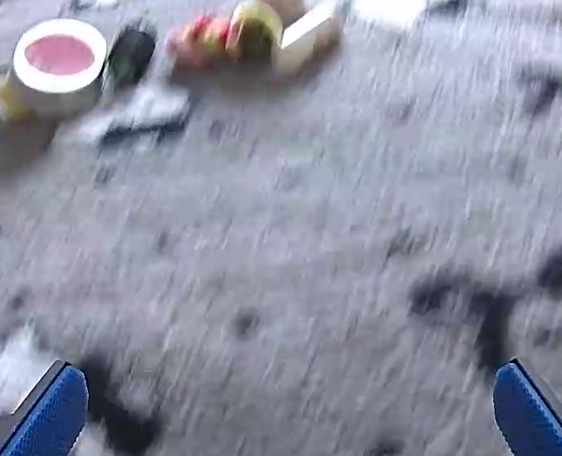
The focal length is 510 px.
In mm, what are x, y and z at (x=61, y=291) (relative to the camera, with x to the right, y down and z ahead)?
(-96, 28, 206)

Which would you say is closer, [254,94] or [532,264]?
[532,264]

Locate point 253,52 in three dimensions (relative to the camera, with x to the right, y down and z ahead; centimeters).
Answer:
(-1.7, -10.9, 30.1)

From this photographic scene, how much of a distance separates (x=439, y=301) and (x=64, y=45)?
0.925 ft

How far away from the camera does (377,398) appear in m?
0.15

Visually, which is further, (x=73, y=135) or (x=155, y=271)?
(x=73, y=135)

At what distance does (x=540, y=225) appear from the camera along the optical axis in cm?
18.3

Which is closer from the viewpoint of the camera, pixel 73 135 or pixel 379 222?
pixel 379 222

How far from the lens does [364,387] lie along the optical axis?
15.7 centimetres

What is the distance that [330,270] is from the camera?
0.620 ft

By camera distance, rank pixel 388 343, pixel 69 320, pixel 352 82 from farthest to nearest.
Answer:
pixel 352 82, pixel 69 320, pixel 388 343

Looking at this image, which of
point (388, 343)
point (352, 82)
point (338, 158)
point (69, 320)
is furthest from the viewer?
point (352, 82)

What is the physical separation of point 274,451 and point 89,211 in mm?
151

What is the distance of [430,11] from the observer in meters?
0.31

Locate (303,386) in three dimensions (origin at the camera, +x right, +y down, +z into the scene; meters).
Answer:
(0.007, 0.052, 0.161)

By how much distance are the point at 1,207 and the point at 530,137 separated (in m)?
0.28

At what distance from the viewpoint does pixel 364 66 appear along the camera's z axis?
0.920ft

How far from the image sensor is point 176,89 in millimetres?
302

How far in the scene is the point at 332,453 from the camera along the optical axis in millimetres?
146

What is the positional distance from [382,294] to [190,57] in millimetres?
210

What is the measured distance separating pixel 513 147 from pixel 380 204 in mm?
72

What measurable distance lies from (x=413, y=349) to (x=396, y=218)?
0.193 feet

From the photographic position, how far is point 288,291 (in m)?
0.19
